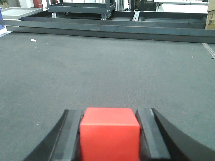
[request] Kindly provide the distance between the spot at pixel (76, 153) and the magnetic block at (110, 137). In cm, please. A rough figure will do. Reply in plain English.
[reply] Measured in 3D, the distance from the spot at pixel (76, 153) to the magnetic block at (110, 137) is 2cm.
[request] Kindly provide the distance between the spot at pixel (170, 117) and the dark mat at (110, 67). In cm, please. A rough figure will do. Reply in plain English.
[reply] Measured in 3D, the distance from the spot at pixel (170, 117) to the dark mat at (110, 67) is 35cm.
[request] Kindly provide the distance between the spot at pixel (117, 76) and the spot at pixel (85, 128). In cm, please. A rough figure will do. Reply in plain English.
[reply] Measured in 3D, the distance from the spot at pixel (117, 76) to the spot at pixel (85, 128) is 57cm.
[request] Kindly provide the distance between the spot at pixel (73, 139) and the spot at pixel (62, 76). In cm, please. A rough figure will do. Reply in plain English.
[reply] Measured in 3D, the distance from the spot at pixel (73, 139) to the spot at pixel (62, 76) is 61cm.
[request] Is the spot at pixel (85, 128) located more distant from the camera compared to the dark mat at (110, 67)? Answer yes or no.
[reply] No
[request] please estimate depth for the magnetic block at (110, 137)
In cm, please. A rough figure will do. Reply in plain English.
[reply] Looking through the camera, the magnetic block at (110, 137) is about 10cm away.
